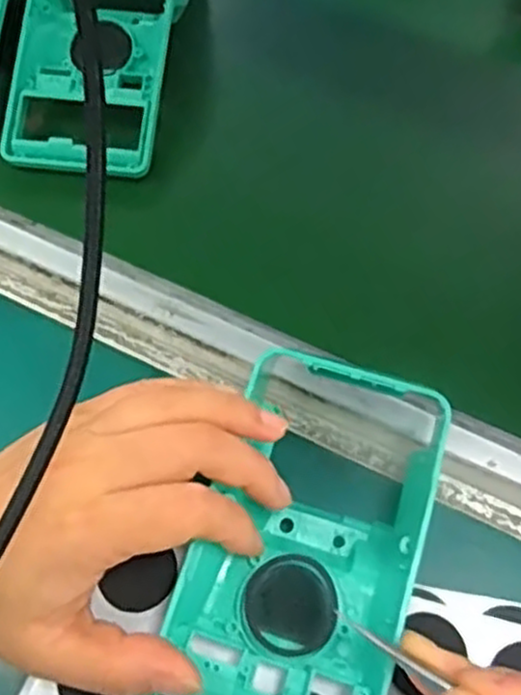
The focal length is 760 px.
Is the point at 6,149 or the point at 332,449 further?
the point at 6,149

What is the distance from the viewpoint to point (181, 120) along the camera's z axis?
428 millimetres

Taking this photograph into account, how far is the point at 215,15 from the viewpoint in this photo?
474mm

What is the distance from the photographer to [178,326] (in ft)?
1.214

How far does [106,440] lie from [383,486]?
0.129 meters

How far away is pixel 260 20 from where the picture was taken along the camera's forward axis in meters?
0.477

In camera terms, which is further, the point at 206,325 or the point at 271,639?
the point at 206,325

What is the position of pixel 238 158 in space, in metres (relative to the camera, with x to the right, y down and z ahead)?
(-0.012, -0.108, 0.434)

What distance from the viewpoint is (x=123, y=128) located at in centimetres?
42.4

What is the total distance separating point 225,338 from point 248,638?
0.464 feet

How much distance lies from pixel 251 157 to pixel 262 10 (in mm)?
116

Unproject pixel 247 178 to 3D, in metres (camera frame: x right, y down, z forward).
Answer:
(-0.007, -0.097, 0.434)

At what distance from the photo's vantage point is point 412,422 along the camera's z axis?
1.140 feet

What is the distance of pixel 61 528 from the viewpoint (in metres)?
0.251

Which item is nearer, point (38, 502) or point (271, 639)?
point (38, 502)

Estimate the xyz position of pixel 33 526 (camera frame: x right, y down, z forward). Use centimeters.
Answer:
(-7.4, 5.8, 25.3)

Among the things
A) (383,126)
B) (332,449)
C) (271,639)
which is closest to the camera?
(271,639)

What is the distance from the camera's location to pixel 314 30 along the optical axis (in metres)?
0.478

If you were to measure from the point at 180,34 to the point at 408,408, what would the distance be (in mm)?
272

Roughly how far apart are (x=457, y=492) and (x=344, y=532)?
0.186 feet

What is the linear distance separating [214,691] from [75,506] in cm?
8.0

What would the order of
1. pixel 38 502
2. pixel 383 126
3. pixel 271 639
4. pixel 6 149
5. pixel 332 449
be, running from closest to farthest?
pixel 38 502, pixel 271 639, pixel 332 449, pixel 6 149, pixel 383 126

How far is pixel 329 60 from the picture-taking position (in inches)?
18.45
